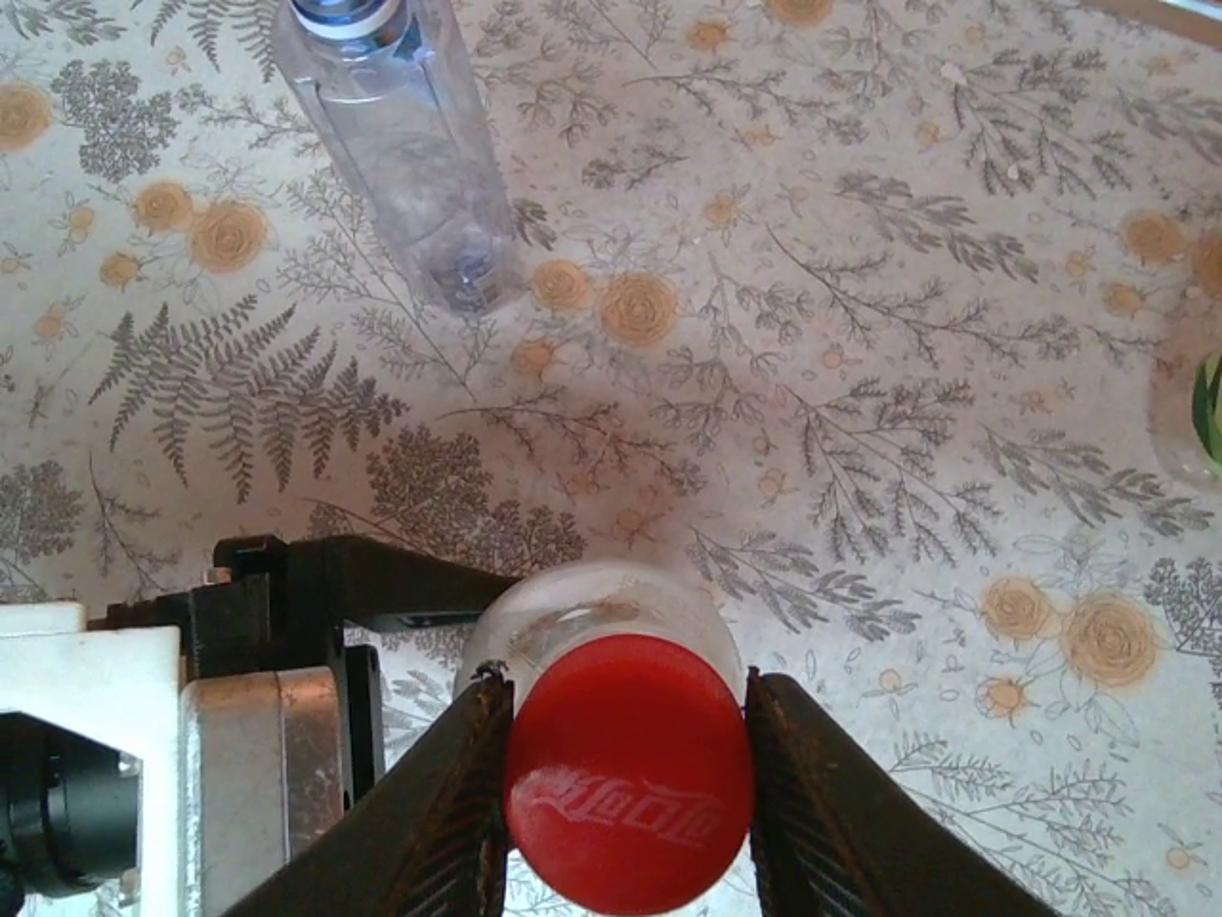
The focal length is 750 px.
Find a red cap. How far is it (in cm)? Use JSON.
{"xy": [631, 774], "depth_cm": 8.5}
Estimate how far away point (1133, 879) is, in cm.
30.1
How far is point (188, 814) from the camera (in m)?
0.124
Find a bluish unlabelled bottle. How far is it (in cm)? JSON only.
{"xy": [403, 134], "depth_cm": 23.6}
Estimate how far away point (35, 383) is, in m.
0.365
